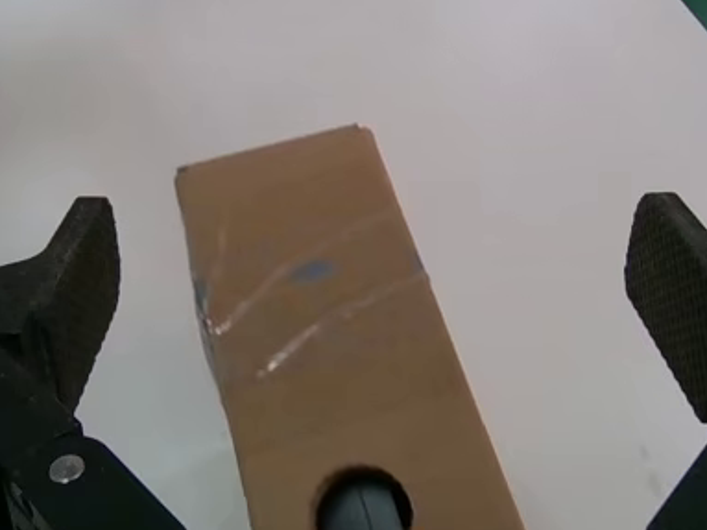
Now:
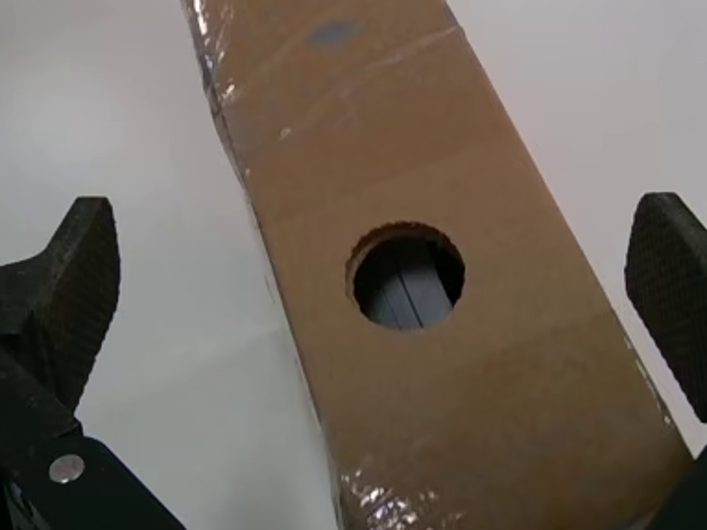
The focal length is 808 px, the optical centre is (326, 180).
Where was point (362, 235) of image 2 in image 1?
[325, 470]
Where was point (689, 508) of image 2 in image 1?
on the gripper
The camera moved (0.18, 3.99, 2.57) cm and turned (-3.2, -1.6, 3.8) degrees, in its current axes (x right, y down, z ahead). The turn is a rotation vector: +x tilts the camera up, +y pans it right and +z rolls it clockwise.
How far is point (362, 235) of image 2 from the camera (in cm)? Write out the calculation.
Same point in image 1: (325, 470)
Lens distortion: small
Corrected for the turn = (325, 470) rotated by (3.2, 1.6, -3.8) degrees = (365, 419)
Shift in y = 419 - 235 = 184 px
Pixels from centre = 419 - 180 = 239 px
Depth = (focal length * move down - pixels from centre * move ahead) / shift = (808 * 3.99 - 239 * 2.57) / 184 = (3223.92 - 614.23) / 184 = 2609.69 / 184 = 14.2 cm
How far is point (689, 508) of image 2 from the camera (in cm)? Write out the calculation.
Same point in image 1: it moves with the camera, so can't triangulate
Estimated depth ≈ 7.6 cm
